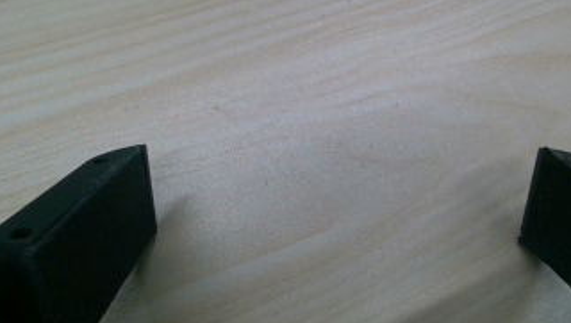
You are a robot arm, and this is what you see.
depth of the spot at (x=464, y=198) 10.0 centimeters or so.
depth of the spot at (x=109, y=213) 7.2 centimeters or so.
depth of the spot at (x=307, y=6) 12.9 centimeters or so.
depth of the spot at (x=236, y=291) 9.4 centimeters or so.
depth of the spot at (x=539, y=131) 10.6 centimeters or so.
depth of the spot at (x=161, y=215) 10.3 centimeters or so.
